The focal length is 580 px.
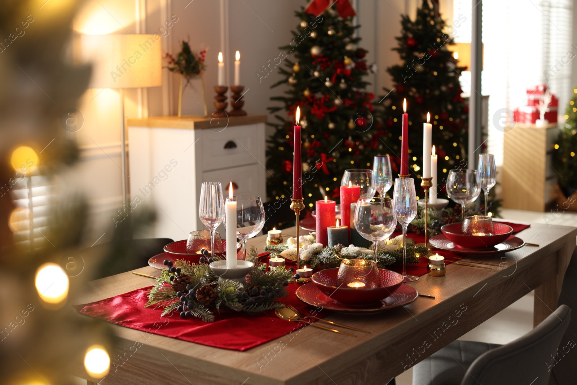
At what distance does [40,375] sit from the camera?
359 mm

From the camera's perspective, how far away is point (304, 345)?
1076mm

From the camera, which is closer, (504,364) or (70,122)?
(70,122)

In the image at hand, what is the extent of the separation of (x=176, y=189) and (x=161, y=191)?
0.10 m

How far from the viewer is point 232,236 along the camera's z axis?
121 cm

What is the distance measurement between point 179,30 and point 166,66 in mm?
255

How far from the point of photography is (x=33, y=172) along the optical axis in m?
0.33

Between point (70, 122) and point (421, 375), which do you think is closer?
point (70, 122)

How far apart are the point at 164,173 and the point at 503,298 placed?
6.60ft

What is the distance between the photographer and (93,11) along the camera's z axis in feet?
1.07

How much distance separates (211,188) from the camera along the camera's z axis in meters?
1.43

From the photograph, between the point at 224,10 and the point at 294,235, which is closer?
the point at 294,235

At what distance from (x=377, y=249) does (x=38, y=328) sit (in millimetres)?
1275

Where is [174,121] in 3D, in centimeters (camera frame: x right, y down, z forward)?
(-59, -37, 303)

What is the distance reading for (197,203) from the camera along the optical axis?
10.2 feet

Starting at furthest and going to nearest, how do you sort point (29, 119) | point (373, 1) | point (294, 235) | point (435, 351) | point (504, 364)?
point (373, 1) > point (294, 235) > point (435, 351) > point (504, 364) > point (29, 119)

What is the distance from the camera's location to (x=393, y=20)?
5008 mm

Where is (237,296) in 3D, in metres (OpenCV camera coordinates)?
(-0.11, 0.22, 1.24)

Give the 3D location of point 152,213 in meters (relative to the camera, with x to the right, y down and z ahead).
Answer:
(-0.08, 0.01, 0.36)

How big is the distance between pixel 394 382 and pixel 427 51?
3.10m

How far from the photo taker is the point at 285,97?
155 inches

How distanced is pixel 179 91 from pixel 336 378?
263 cm

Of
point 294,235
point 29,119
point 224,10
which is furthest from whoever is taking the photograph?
point 224,10
